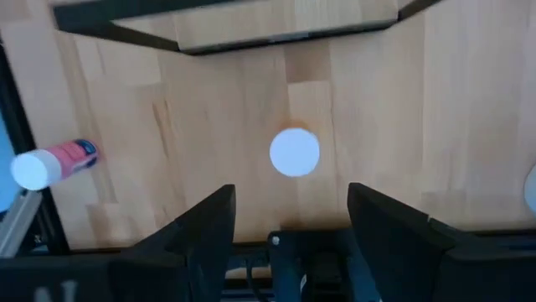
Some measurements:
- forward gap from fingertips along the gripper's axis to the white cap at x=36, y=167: 146 millimeters
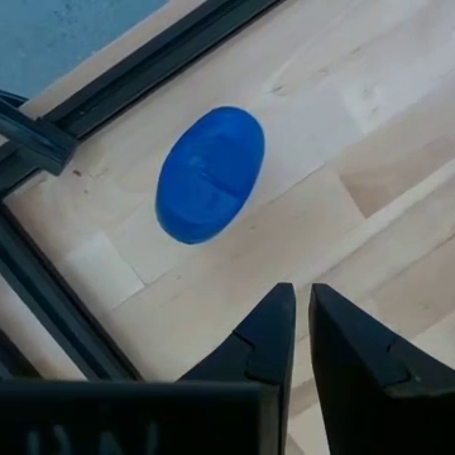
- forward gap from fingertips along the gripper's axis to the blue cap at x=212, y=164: 80 millimeters
